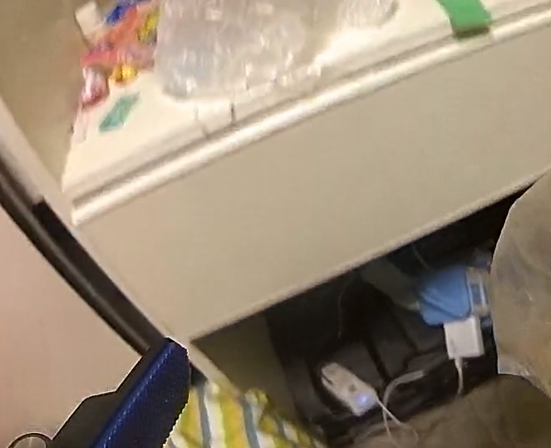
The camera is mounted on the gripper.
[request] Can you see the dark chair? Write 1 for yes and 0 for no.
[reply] 0
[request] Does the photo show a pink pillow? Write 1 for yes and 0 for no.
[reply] 0
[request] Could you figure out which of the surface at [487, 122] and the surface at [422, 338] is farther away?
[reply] the surface at [422, 338]
